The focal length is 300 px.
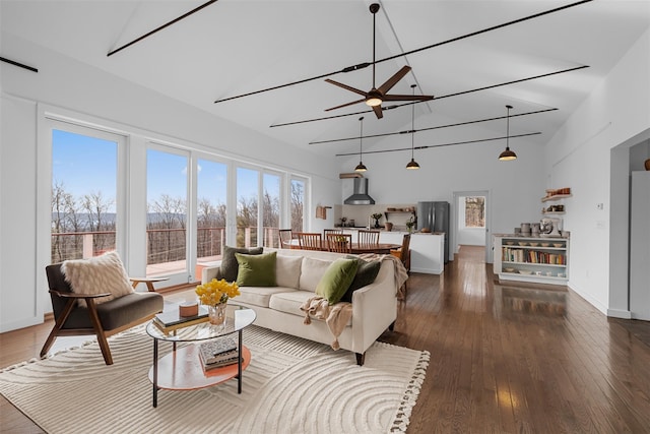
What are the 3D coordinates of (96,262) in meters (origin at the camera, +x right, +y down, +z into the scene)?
(-2.28, 0.46, 3.03)

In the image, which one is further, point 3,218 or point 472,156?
point 472,156

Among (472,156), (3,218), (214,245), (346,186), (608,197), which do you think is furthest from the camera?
(346,186)

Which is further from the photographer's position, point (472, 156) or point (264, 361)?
point (472, 156)

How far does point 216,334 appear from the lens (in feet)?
6.93

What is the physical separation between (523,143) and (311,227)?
622 cm

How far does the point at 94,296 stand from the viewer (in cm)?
255

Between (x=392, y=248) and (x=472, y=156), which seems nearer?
(x=392, y=248)

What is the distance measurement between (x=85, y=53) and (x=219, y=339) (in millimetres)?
3777

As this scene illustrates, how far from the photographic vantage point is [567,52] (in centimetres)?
363

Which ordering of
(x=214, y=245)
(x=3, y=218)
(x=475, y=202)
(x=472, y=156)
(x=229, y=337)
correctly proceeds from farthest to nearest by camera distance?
(x=475, y=202) → (x=472, y=156) → (x=214, y=245) → (x=3, y=218) → (x=229, y=337)

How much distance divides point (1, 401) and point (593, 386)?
427 centimetres

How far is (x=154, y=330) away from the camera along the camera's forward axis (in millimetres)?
2168

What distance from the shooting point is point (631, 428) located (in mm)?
1862

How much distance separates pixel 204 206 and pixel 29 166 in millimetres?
2556

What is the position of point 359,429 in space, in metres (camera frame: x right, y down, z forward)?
(0.21, 1.30, 1.85)

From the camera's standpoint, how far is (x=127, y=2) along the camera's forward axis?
324 cm

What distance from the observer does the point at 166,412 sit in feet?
6.48

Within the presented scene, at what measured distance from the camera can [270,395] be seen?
7.09ft

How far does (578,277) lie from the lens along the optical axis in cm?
525

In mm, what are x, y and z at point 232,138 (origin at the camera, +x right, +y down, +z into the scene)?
(-1826, -1537, 5941)

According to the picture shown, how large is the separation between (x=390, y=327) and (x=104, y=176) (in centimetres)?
431

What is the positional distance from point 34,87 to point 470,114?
805 cm
